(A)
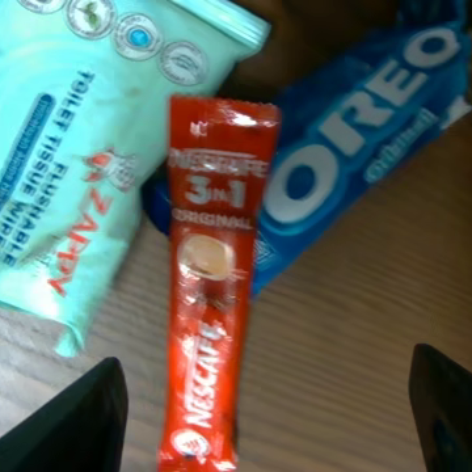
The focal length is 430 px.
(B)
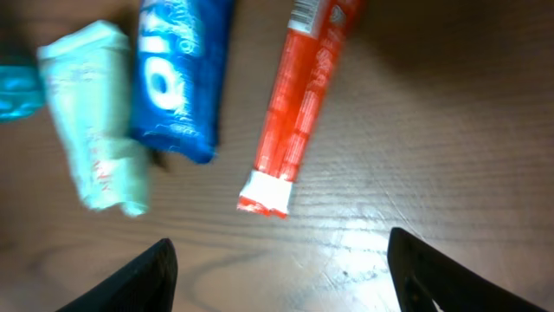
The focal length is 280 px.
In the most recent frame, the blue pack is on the left.
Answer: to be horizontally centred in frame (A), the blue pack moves left.
